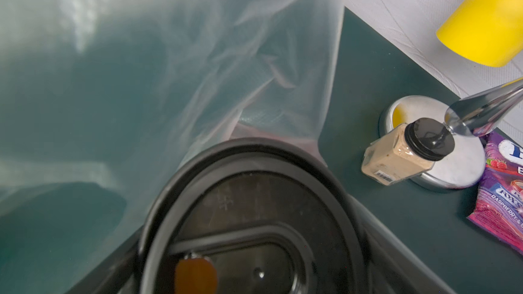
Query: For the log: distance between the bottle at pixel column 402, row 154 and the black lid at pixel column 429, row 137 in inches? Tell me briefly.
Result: That's roughly 1.2 inches.
